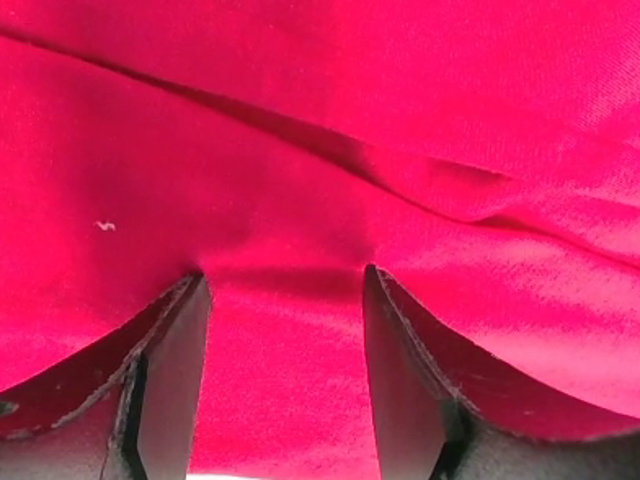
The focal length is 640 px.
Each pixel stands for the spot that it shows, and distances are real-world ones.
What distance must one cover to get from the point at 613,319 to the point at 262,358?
0.342 ft

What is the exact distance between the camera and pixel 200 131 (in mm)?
134

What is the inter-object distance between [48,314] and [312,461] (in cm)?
9.1

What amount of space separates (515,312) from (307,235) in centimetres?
6.9

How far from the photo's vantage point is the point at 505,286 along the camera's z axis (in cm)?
17.8

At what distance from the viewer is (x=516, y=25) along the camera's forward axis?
0.14 m

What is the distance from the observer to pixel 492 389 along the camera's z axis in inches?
3.38

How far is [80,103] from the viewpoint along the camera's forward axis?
0.405 ft

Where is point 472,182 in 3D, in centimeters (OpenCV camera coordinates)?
(3.7, -1.4, 15.6)

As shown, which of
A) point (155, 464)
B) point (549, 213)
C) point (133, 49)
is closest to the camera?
point (155, 464)

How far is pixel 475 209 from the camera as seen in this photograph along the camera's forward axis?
6.25 inches

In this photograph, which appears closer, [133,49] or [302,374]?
[133,49]

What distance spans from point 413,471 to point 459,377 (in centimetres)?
1.6

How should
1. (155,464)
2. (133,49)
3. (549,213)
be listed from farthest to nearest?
(549,213), (133,49), (155,464)

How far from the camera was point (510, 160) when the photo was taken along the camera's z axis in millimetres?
150

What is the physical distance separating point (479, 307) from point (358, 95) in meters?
0.08

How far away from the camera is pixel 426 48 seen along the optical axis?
0.439 ft

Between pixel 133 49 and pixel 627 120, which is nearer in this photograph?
pixel 133 49

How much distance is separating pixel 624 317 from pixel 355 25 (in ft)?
0.41

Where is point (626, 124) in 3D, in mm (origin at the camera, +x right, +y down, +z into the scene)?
(74, -28, 156)

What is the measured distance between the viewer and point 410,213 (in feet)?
0.51

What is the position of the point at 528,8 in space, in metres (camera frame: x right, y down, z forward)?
(0.044, -0.049, 0.135)

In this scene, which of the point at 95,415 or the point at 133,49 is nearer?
the point at 95,415
